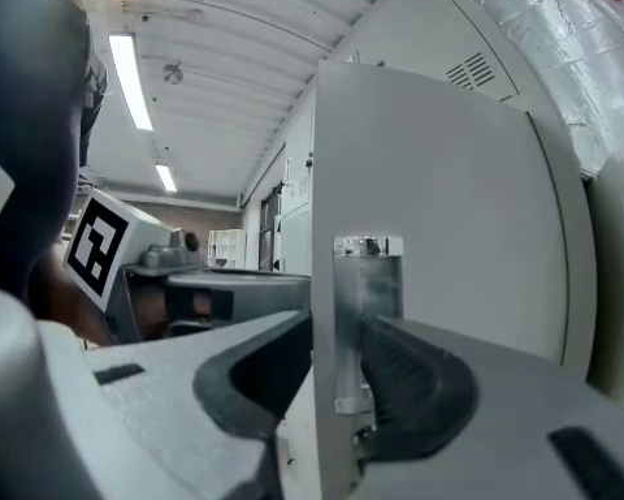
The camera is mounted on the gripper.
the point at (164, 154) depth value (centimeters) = 270.5
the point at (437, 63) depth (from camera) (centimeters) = 20.0
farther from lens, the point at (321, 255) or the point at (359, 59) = point at (359, 59)
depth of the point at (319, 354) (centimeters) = 10.7
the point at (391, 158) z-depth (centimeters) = 10.4
